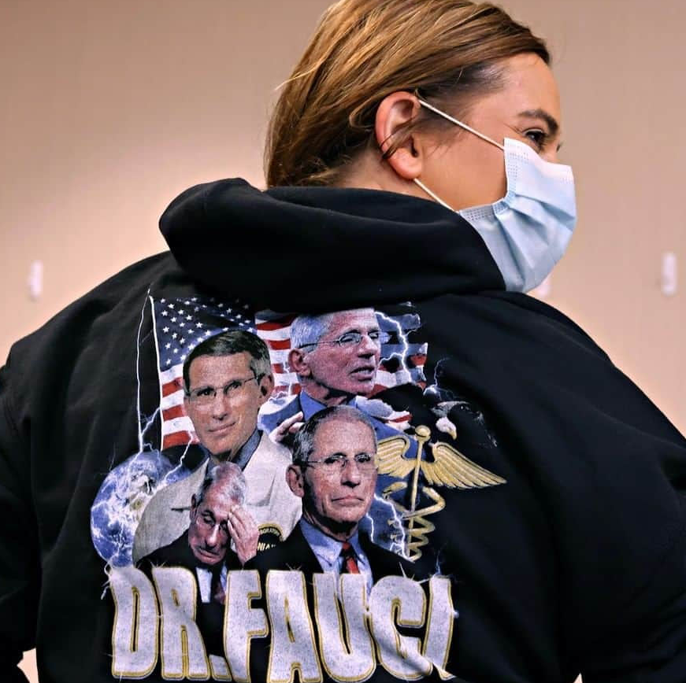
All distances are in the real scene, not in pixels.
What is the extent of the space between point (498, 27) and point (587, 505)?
0.52 m

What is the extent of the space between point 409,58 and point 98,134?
2.57 m

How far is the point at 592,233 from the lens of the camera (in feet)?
9.40

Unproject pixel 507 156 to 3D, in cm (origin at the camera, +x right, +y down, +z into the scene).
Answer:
(17, -19, 107)

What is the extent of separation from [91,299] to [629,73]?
7.17 feet

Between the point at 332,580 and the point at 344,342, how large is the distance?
0.20 meters

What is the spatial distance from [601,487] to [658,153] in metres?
2.18

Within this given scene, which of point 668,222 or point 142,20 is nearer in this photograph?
point 668,222

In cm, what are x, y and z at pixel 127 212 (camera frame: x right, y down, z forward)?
(-69, -41, 334)

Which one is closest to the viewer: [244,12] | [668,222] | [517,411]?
[517,411]

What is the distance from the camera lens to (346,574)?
32.5 inches

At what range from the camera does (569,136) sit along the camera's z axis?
2.89m

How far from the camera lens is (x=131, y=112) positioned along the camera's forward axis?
3.41 metres

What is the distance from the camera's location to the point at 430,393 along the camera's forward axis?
0.86 metres

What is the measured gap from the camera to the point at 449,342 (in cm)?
86

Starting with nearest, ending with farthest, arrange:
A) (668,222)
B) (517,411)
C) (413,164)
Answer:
(517,411)
(413,164)
(668,222)

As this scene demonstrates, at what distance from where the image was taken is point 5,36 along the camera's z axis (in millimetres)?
3587

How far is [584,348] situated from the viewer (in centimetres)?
88

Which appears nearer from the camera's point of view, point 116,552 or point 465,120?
point 116,552

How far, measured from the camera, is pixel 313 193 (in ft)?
2.99

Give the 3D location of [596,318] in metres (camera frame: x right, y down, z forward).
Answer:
(0.68, -0.06, 2.83)

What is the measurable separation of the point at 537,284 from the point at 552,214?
78 millimetres

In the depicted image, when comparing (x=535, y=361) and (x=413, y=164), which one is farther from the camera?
(x=413, y=164)
